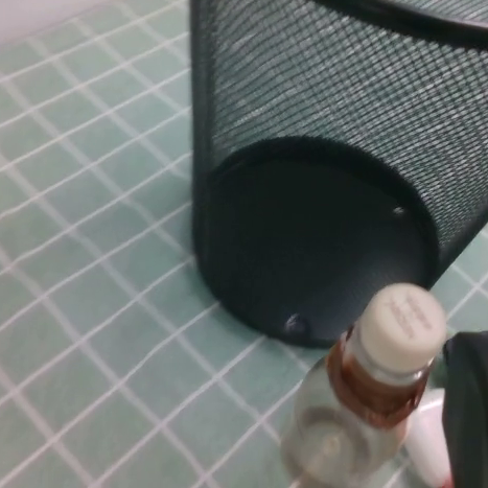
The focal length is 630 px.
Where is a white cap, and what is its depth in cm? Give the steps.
Pixel: (402, 321)
Edge pixels: (375, 361), (430, 295)
Apparent size = √((430 - 375)² + (361 - 295)²) = 86 px
Actual size ≈ 3.5 cm
Distance from the camera = focal length · actual size / apparent size = 630 · 3.5 / 86 = 25.6 cm
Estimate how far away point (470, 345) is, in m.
0.104
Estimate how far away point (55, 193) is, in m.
0.473
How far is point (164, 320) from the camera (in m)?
0.418
